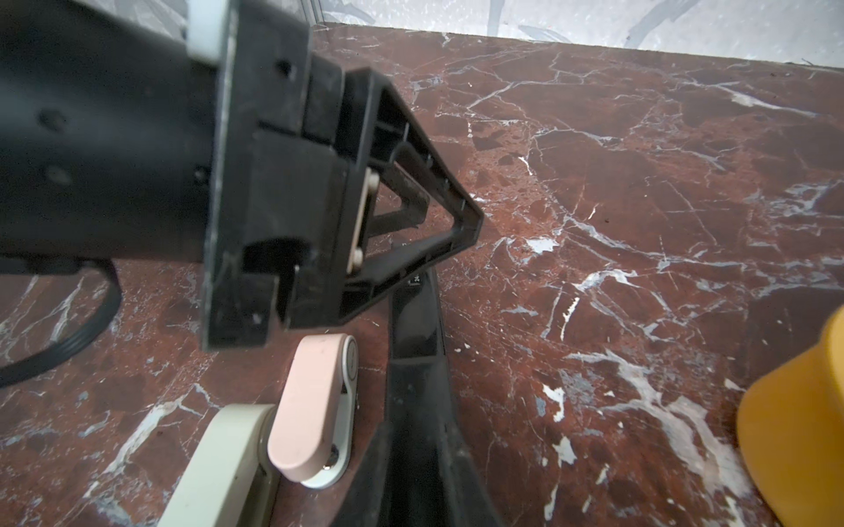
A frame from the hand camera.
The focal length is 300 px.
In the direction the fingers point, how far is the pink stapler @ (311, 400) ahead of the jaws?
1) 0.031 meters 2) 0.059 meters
1

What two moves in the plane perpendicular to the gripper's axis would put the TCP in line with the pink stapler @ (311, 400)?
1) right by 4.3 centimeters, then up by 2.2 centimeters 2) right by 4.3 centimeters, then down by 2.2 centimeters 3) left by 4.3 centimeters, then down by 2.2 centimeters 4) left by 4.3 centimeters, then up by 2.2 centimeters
3

